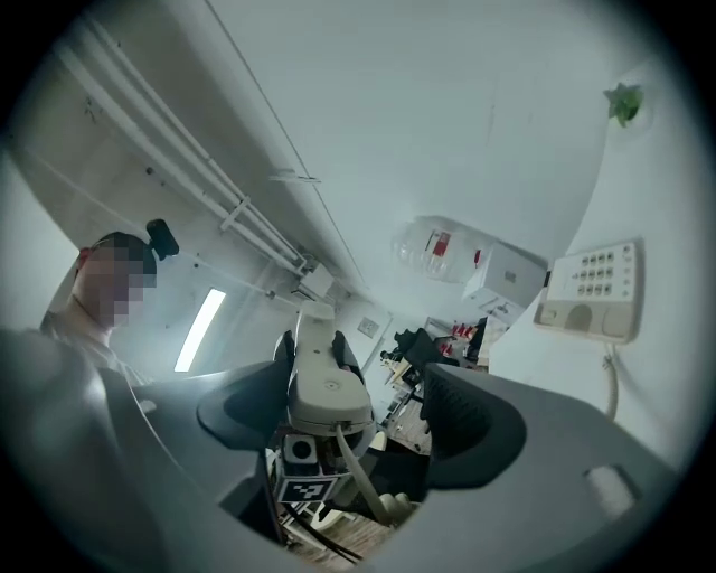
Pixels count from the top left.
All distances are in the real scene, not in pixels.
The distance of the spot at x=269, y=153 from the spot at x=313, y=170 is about 543 mm.
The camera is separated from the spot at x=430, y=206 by 823 mm.
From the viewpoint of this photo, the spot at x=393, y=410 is 3847 mm away.
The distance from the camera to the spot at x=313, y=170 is 1060 mm.
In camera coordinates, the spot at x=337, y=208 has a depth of 1383 mm.
